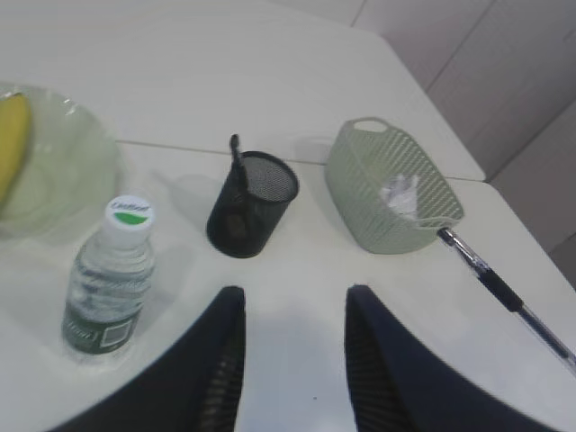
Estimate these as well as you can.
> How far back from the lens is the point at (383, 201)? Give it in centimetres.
Approximately 57.9 cm
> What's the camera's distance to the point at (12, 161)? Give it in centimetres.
Approximately 46.9 cm
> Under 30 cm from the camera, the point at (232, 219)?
No
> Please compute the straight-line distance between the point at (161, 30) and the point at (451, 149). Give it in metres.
Approximately 0.645 m
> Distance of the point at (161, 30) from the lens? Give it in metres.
Approximately 0.834 m
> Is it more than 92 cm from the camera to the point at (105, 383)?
No
